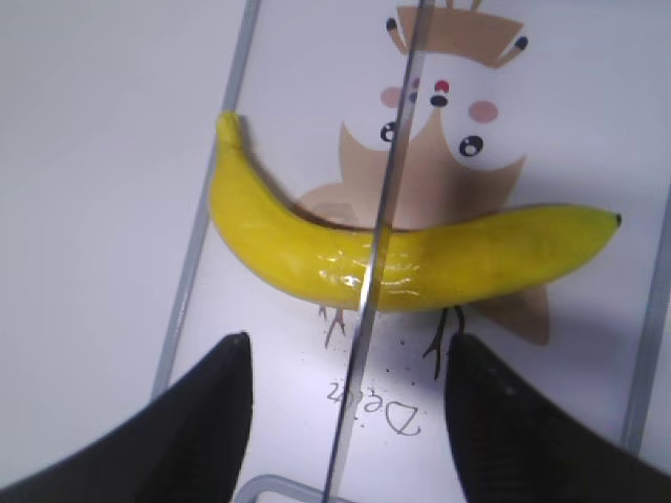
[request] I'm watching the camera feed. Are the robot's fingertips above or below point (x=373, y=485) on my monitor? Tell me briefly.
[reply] In the picture, the robot's fingertips are above point (x=373, y=485).
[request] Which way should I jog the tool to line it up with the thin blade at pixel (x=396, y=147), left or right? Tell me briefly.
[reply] From what I can see, right.
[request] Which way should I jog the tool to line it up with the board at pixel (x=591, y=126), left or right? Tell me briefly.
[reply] From what I can see, right.
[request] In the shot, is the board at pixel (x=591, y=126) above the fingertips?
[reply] Yes.
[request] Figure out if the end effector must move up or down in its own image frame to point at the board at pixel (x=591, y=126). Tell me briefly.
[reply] Nudge it up.
